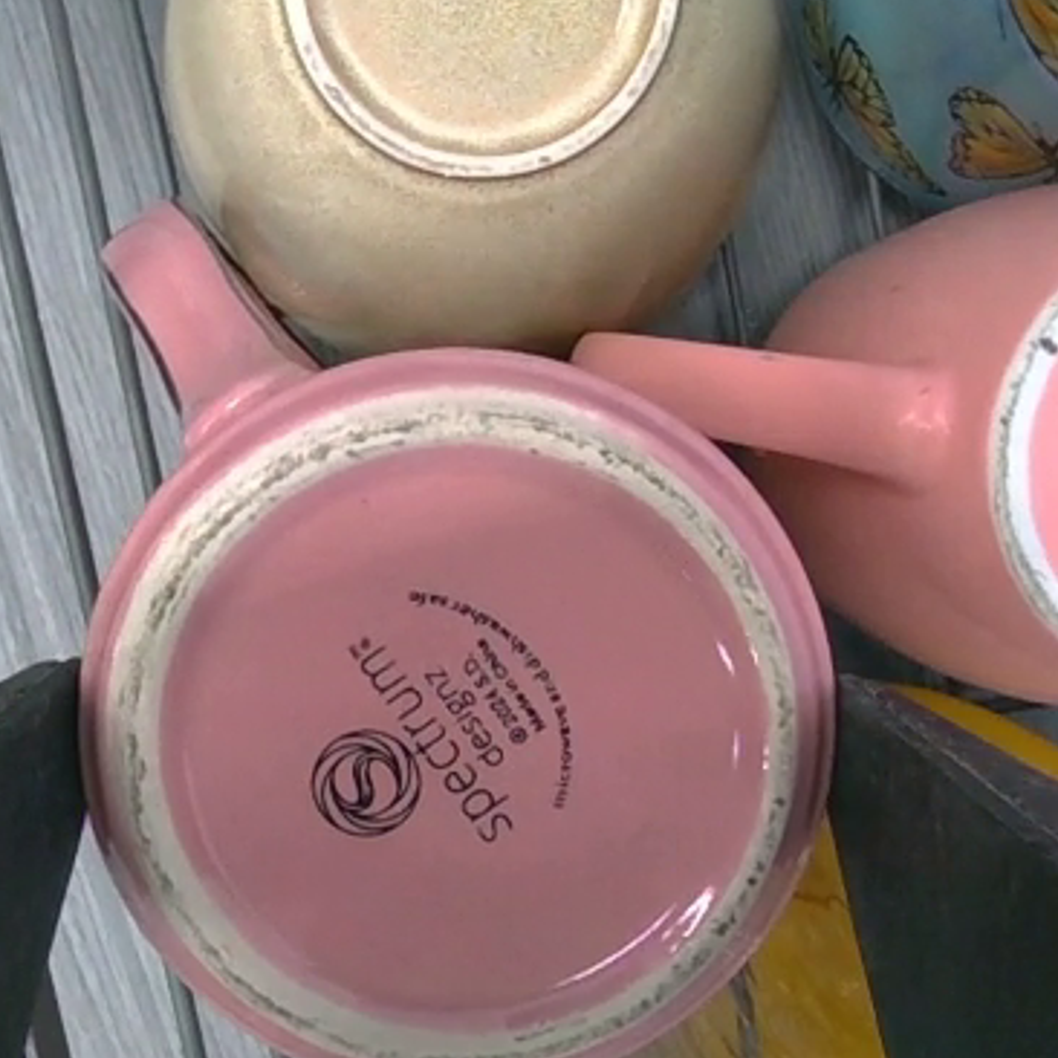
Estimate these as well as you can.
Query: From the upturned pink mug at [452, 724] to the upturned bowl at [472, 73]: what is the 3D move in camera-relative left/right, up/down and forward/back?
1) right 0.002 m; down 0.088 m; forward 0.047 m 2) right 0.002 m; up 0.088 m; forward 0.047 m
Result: 2
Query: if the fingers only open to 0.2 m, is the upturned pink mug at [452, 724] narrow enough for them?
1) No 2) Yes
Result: 2
